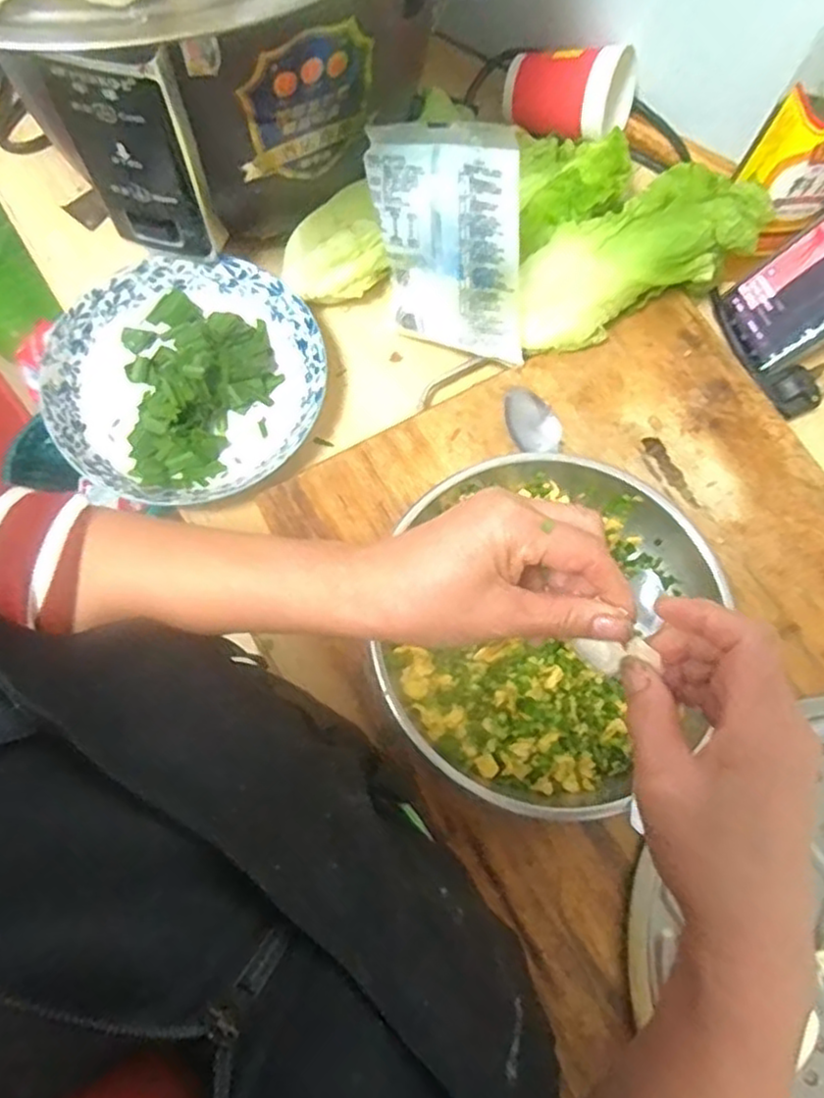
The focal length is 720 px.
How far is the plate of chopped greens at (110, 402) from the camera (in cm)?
52.6
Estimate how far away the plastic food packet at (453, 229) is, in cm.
49.4
